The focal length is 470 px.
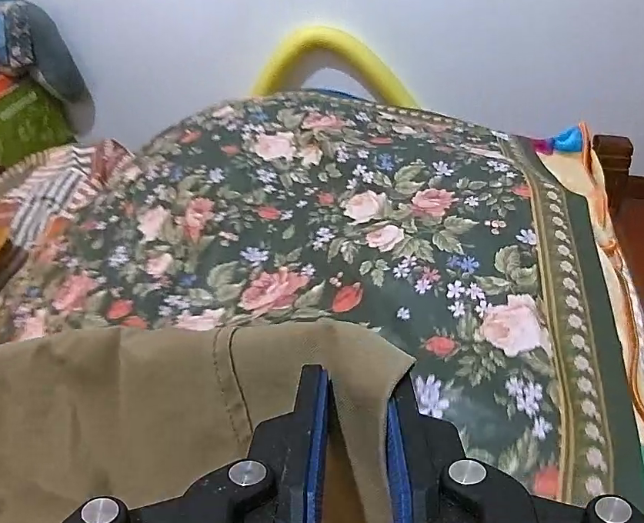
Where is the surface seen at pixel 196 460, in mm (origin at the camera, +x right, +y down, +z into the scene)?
(-42, 65, 143)

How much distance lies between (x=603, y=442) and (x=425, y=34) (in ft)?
3.988

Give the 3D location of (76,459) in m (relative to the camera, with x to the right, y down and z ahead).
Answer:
(-0.091, 0.072, 0.147)

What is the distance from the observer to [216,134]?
61.0cm

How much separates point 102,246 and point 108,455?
443mm

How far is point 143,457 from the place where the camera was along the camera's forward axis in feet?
0.479

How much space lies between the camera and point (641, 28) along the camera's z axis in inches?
39.21

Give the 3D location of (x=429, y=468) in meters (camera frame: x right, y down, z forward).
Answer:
(0.019, 0.038, 0.080)

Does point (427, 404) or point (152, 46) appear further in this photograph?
point (152, 46)

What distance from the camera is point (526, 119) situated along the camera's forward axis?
1.286 metres

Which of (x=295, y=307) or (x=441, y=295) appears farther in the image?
(x=295, y=307)

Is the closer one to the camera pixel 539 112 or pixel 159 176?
pixel 159 176

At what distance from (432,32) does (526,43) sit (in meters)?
0.267

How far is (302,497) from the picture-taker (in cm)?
7.3

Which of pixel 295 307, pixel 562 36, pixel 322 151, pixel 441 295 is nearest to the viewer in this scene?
pixel 441 295

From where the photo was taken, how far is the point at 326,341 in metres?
0.154

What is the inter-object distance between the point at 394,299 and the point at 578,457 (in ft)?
0.585

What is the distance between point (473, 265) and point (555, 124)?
1.150 meters

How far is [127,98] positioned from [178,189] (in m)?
1.197

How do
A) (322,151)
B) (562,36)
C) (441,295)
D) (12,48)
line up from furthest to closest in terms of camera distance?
1. (12,48)
2. (562,36)
3. (322,151)
4. (441,295)

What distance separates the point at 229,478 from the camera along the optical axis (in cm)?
7.5

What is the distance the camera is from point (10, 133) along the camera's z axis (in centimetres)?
131.2

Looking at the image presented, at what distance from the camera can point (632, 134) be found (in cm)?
121.0
